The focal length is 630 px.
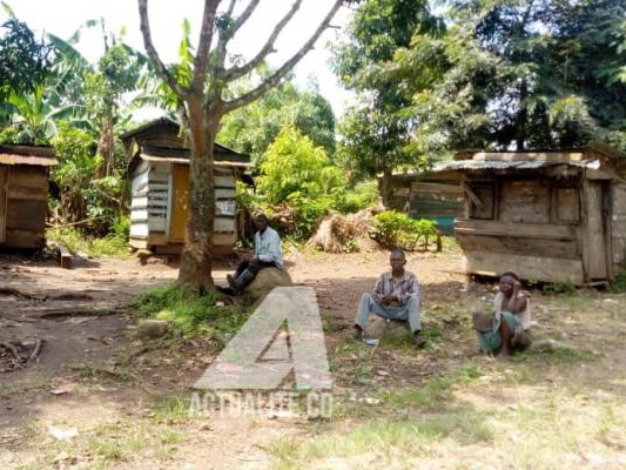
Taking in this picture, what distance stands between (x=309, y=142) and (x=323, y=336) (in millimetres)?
11988

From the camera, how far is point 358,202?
59.9 ft

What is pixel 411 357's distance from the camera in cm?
661

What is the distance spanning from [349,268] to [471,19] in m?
5.95

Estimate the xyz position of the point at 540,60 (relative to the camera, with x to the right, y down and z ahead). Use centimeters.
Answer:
(472, -363, 1355)

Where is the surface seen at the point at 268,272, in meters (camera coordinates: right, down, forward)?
(-0.64, 0.52, 8.91)

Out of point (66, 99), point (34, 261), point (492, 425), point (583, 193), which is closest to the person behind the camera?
point (492, 425)

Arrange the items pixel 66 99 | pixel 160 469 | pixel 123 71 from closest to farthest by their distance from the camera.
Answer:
pixel 160 469 → pixel 123 71 → pixel 66 99

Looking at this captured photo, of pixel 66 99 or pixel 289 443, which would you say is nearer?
pixel 289 443

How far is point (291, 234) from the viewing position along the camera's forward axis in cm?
1710

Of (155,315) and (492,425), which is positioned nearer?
(492,425)

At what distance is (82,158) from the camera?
1640cm

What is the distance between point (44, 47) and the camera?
8.91 metres

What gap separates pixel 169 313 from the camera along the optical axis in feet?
24.8

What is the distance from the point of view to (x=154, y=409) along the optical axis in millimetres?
4805

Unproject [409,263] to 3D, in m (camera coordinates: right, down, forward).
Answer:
(2.24, 0.67, 14.99)

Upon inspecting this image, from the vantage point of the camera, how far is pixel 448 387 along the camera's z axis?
5.63m

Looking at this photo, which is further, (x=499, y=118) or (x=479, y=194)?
(x=499, y=118)

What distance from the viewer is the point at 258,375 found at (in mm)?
5806

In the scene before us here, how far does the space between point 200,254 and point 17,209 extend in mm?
7259

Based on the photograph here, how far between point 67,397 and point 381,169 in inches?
654

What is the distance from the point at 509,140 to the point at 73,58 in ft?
42.8

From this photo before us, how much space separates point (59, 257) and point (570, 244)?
33.0ft
